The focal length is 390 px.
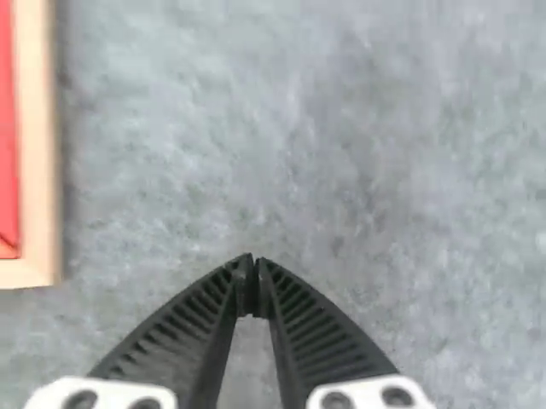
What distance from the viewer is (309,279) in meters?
0.155

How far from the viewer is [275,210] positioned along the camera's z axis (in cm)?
15.6

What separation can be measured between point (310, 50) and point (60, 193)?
0.380 ft

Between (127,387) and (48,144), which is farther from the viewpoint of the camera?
(48,144)

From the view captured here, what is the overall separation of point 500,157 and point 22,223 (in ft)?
0.653

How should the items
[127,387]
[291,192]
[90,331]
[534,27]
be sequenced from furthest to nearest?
[534,27]
[291,192]
[90,331]
[127,387]

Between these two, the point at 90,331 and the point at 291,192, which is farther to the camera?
the point at 291,192

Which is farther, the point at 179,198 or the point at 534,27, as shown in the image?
the point at 534,27

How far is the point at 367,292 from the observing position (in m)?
0.159

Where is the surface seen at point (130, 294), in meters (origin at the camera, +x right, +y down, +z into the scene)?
(-0.050, 0.035, 0.142)

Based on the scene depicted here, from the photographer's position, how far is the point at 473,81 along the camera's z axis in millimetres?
181

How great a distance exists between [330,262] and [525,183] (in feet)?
0.334

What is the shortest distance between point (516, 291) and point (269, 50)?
152 millimetres

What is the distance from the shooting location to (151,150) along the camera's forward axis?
15.1 centimetres

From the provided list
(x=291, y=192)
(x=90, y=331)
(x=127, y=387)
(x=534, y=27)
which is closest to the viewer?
(x=127, y=387)

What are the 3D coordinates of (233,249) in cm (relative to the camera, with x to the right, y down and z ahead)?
(-1.4, 1.9, 15.1)

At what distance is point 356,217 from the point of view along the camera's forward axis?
0.162 m

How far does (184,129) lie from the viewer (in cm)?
15.4

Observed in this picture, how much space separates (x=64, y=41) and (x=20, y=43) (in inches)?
0.66

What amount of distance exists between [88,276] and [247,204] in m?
0.064

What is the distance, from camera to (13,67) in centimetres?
13.8

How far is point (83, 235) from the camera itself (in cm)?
14.1

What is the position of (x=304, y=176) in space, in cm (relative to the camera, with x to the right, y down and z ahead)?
(1.5, -0.9, 16.0)
